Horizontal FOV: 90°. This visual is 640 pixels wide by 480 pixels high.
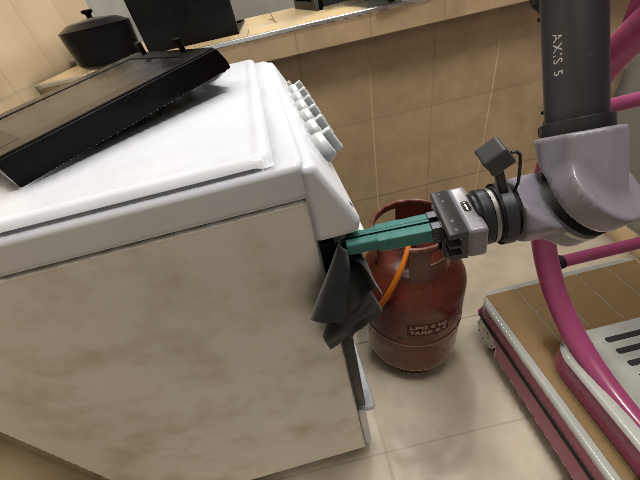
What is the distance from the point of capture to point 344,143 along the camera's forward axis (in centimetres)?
106.8

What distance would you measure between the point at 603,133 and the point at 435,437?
84.6cm

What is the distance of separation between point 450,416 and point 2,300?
989 millimetres

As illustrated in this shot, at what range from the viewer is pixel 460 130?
110.6 cm

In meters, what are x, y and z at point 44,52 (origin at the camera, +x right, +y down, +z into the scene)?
(-0.746, -0.507, 0.858)

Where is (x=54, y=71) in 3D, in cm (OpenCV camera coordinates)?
(-73.6, -46.7, 87.9)

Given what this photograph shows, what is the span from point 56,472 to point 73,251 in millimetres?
597

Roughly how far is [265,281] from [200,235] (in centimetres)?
10.0

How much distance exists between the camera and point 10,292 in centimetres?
33.1

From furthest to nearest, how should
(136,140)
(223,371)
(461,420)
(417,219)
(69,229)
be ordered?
(461,420) > (223,371) > (136,140) > (417,219) > (69,229)

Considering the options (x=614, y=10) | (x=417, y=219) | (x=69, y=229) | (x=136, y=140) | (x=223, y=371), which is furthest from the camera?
(x=614, y=10)

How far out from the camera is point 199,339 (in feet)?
1.434

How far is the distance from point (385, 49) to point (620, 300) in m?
0.944

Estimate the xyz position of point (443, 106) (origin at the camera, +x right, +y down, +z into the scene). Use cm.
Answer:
(40.6, -43.9, 104.2)

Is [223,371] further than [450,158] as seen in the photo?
No

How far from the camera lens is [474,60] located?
96.7 centimetres

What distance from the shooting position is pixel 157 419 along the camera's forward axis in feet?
1.795

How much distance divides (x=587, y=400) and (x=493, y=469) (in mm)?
292

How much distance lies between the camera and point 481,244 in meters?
0.334

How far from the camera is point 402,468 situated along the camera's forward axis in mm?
816

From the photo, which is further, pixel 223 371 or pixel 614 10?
pixel 614 10

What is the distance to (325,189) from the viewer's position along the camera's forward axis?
0.328 m

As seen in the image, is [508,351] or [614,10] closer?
[508,351]
